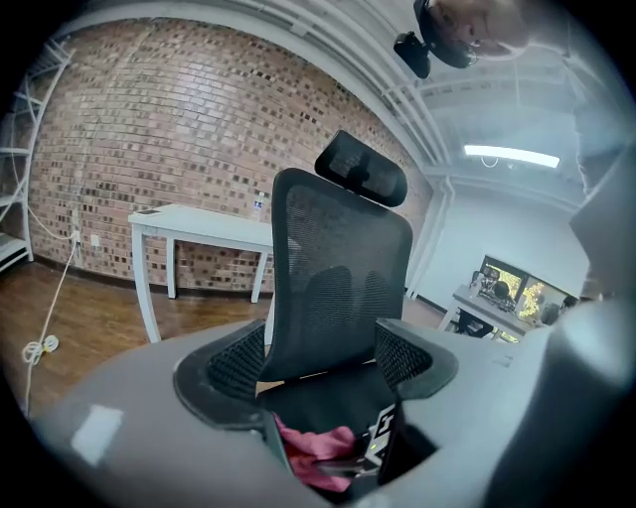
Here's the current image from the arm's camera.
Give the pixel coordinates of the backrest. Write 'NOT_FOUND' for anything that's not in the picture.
(338, 278)
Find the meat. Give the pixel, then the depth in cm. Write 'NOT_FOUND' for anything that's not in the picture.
NOT_FOUND
